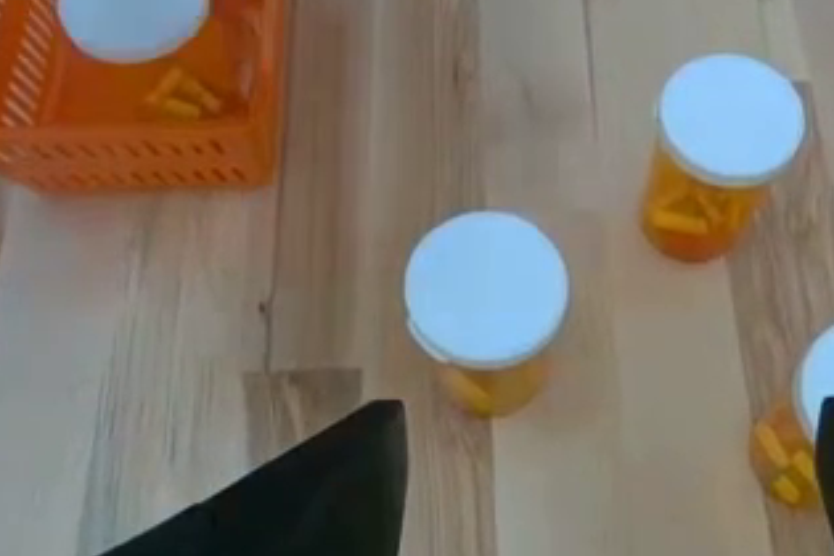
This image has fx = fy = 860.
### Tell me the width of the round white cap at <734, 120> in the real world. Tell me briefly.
About 44 millimeters across.

